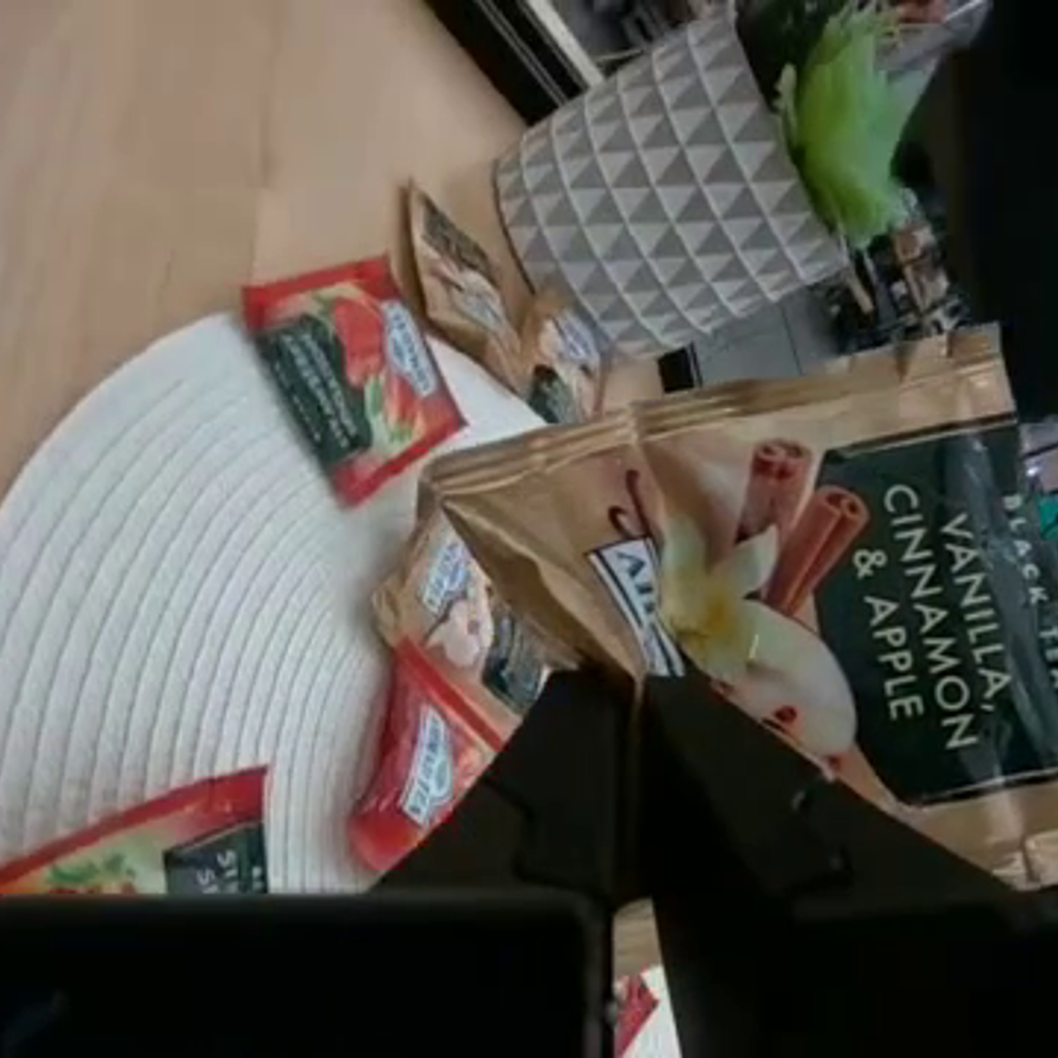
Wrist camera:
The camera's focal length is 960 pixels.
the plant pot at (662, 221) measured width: 12.1 cm
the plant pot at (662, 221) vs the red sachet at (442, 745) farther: The plant pot
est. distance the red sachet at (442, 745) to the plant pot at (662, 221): 26.0 cm
